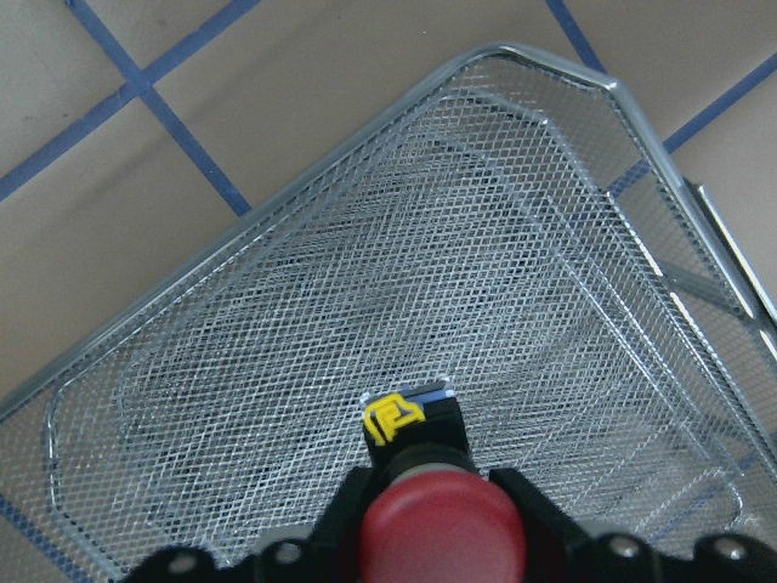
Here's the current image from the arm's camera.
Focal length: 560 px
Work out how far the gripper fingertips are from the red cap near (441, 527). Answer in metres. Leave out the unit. 0.031
